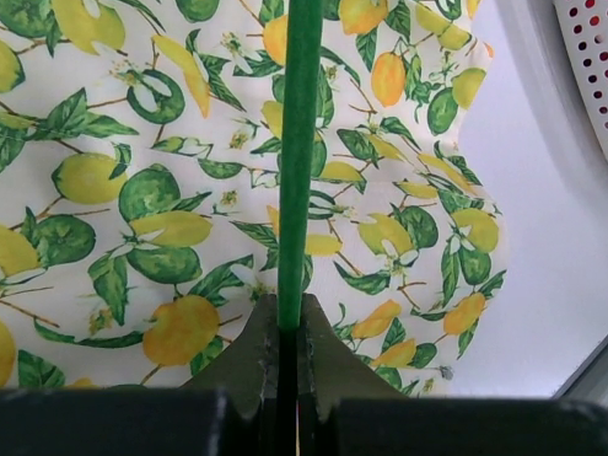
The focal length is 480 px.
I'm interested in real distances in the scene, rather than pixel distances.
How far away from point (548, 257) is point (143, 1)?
10.88 inches

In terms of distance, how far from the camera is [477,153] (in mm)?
284

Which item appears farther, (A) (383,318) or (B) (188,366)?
(A) (383,318)

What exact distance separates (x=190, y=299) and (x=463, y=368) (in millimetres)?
176

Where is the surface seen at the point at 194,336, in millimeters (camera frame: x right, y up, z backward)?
(-36, -35, -153)

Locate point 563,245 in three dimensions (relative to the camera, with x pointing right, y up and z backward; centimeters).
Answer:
(17.3, -1.2, -32.1)

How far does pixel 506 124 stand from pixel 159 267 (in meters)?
0.240

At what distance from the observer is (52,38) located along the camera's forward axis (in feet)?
0.482

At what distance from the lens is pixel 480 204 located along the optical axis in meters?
0.211

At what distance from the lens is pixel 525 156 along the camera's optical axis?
0.307 metres

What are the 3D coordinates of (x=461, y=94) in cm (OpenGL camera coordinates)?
(8.2, 7.0, -25.3)

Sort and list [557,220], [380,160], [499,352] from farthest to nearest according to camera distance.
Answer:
[557,220] > [499,352] > [380,160]

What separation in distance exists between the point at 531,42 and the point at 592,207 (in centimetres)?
12.3

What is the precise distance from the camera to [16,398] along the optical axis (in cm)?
3.3

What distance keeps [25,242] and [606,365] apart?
1.221ft

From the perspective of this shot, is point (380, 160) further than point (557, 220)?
No

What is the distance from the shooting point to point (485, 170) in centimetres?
28.6

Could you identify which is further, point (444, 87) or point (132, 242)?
point (444, 87)

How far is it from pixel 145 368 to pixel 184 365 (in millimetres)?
12

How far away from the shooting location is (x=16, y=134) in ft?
0.455

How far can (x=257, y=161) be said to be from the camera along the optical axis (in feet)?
0.604

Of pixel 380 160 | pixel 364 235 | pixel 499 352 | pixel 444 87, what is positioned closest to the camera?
pixel 364 235

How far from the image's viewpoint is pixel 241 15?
188mm
